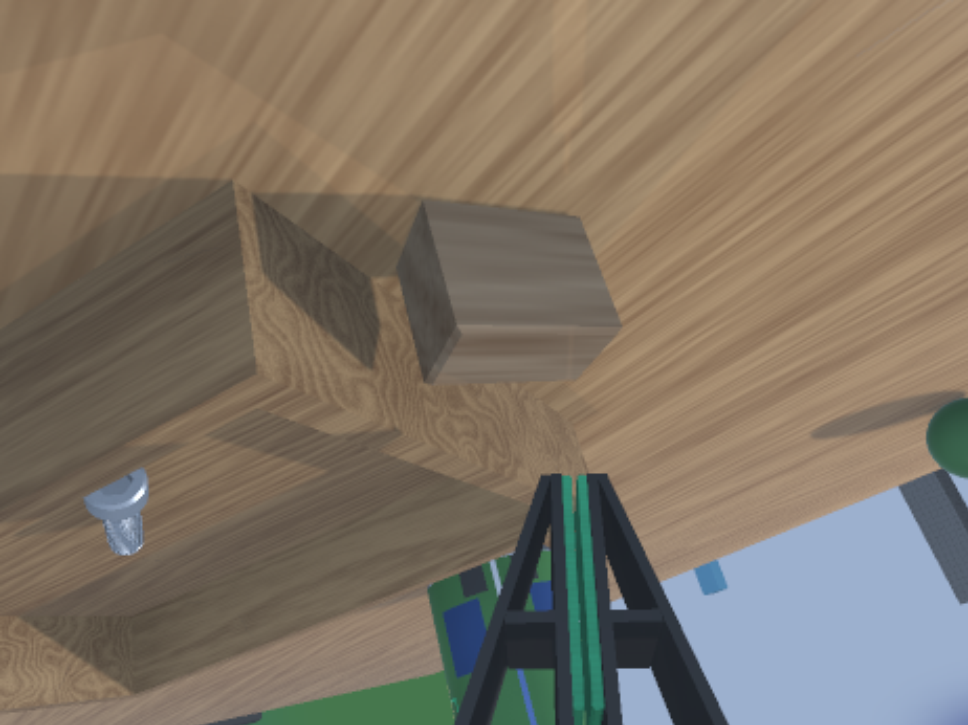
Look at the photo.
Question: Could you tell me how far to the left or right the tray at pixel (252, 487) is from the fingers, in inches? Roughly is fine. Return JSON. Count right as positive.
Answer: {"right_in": -3}

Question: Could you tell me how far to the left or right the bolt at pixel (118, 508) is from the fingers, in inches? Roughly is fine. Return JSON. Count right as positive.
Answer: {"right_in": -4}

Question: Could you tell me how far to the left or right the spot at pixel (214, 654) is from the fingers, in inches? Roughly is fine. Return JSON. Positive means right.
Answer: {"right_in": -5}

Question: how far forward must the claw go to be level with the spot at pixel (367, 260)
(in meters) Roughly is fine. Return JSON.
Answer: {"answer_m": 0.03}

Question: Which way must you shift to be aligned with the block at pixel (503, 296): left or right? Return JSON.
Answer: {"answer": "left"}

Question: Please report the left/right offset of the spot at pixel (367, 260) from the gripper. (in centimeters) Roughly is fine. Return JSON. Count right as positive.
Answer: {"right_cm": -4}

